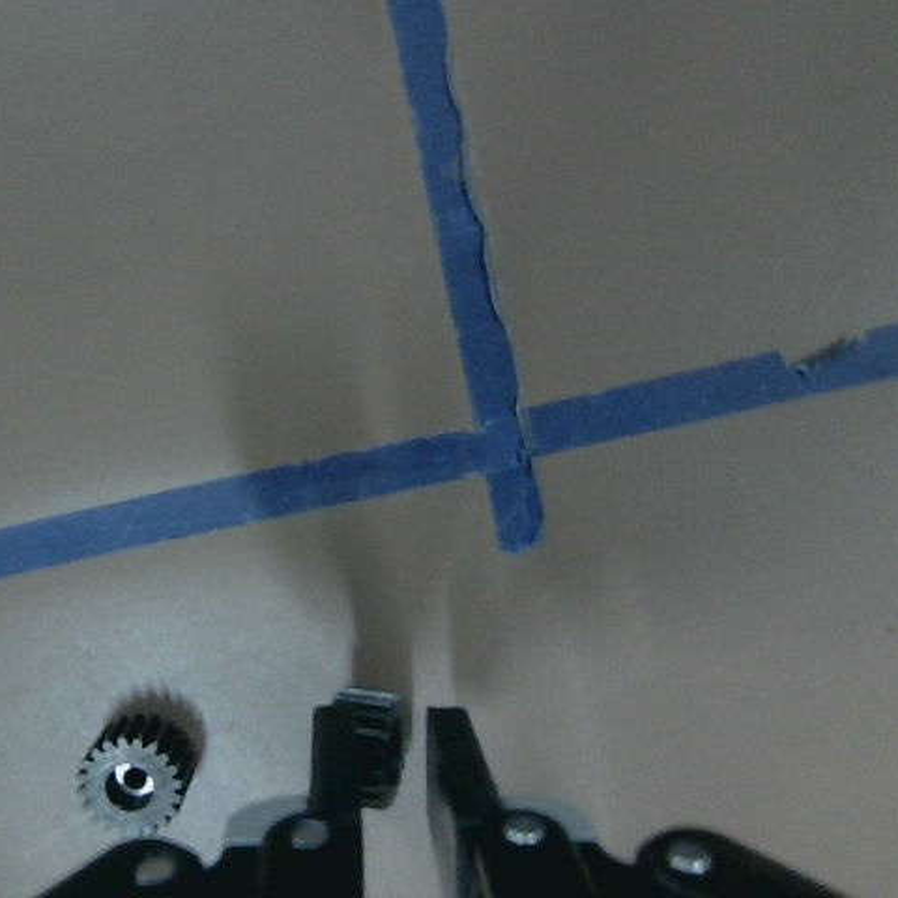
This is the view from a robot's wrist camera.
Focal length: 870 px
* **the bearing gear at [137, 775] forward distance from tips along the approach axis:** 1.5 centimetres
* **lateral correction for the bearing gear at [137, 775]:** left
